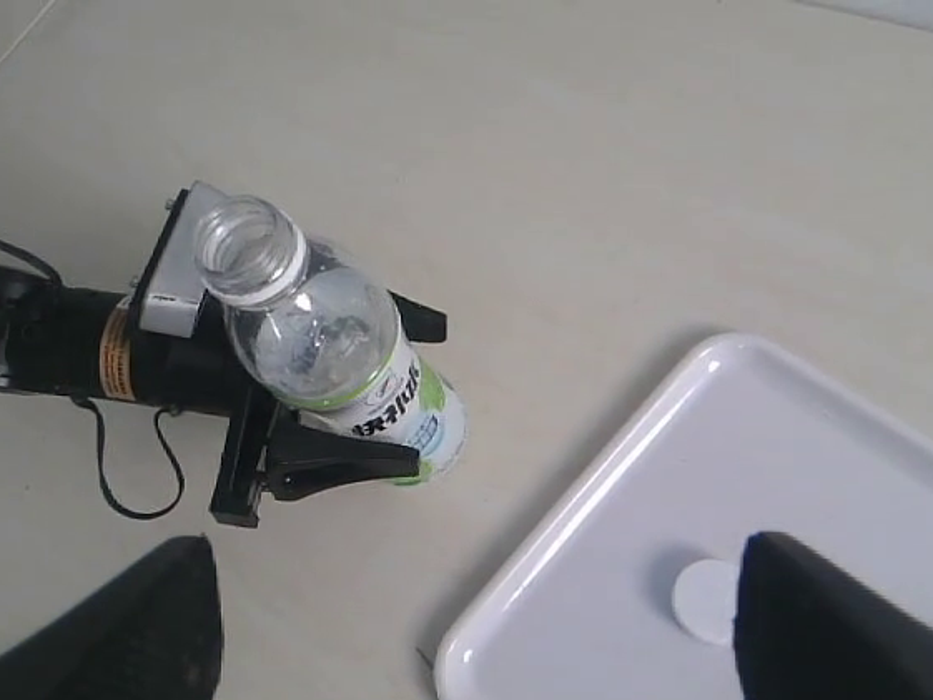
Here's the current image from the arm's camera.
Input: Am I to the right of the white tray at x=571, y=677, meaning I should slide left?
A) No
B) Yes
Output: A
Input: How far are you from the bottle at x=316, y=333? Measure from the fingertips.
A) 409 mm
B) 193 mm
C) 1834 mm
D) 866 mm
Output: B
Input: Estimate how much forward motion is left before the fingertips come level with the white tray at x=571, y=677.
A) 239 mm
B) 998 mm
C) 488 mm
Output: A
Input: To aim straight at the white tray at x=571, y=677, how far up or down in the tool frame should the gripper travel?
A) 223 mm down
B) 223 mm up
Output: A
